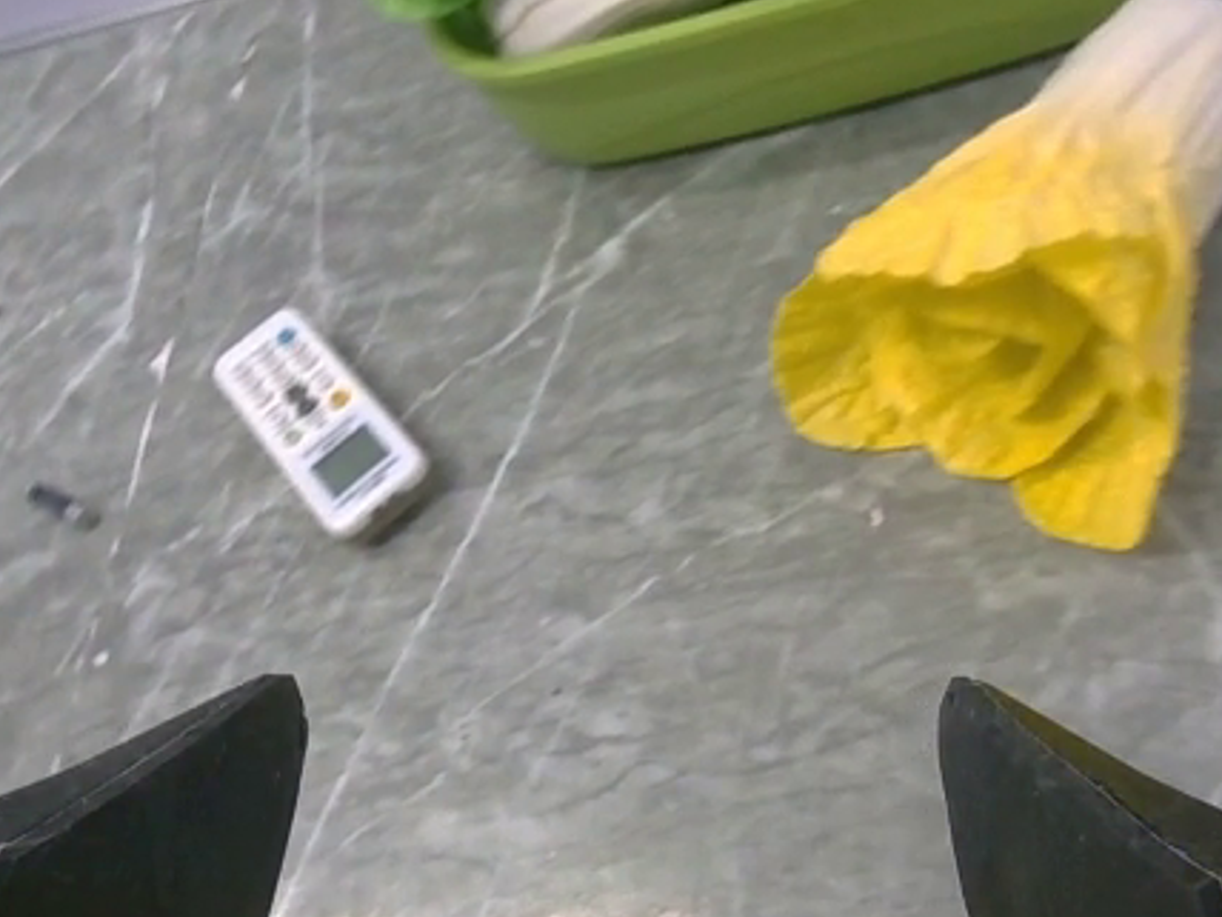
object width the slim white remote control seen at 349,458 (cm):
5
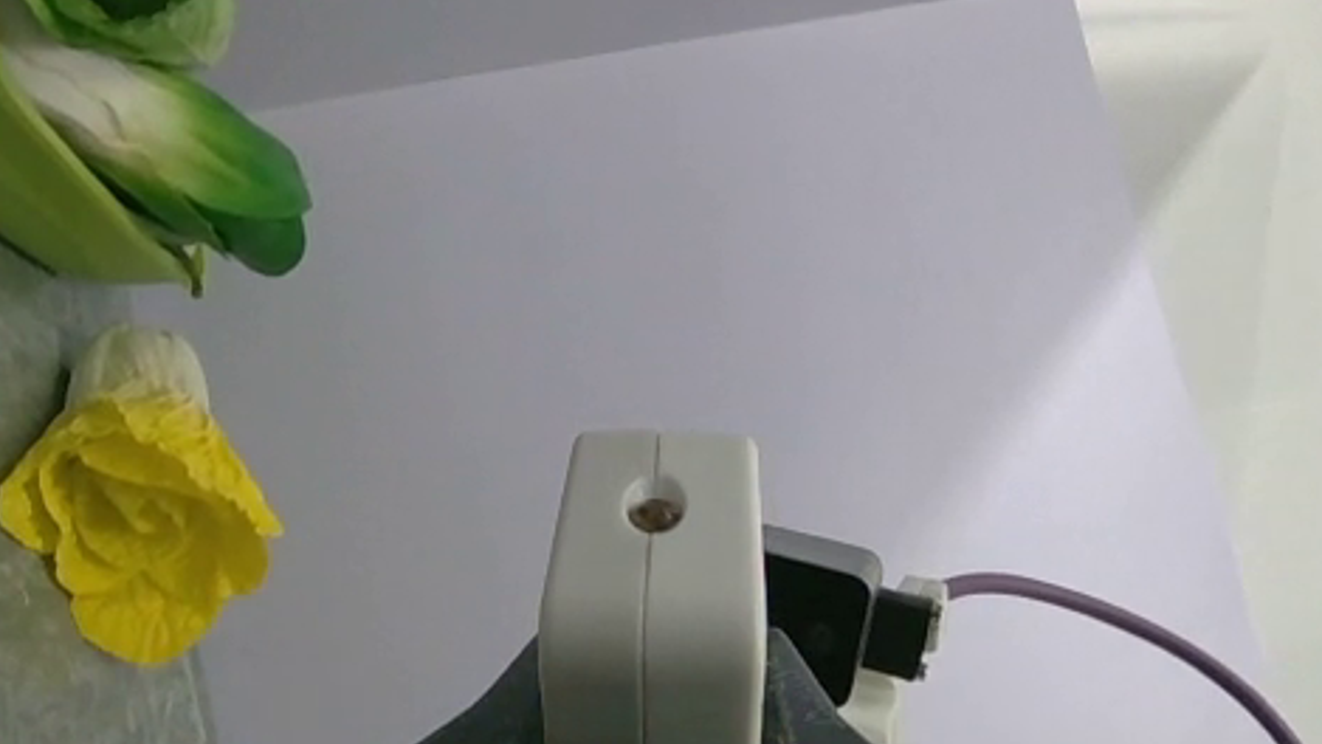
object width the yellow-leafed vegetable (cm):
11
